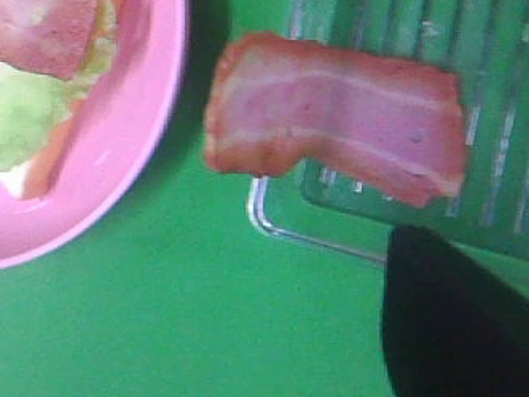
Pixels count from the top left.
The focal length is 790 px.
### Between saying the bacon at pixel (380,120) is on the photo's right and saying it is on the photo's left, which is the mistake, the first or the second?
the second

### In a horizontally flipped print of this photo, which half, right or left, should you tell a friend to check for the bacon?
left

